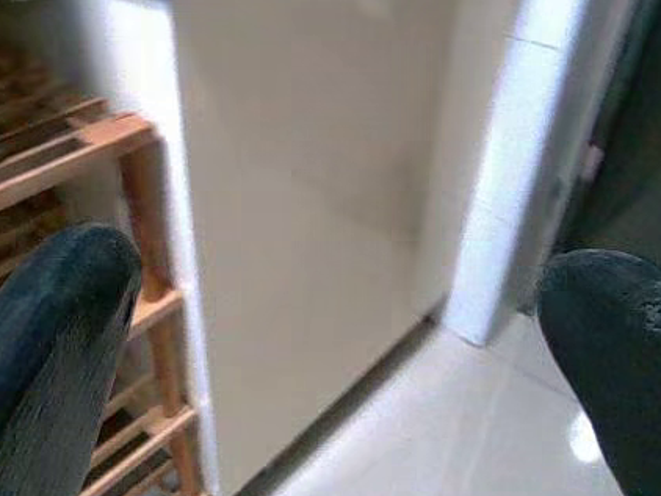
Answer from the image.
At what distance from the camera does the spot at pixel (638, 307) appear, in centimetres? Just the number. 8.1
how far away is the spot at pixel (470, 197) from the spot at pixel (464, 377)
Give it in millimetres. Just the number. 284
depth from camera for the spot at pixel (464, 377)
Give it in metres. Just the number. 1.024
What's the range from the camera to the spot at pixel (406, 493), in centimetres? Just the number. 89.8
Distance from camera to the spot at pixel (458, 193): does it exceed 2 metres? No
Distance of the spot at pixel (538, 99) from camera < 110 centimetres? Yes
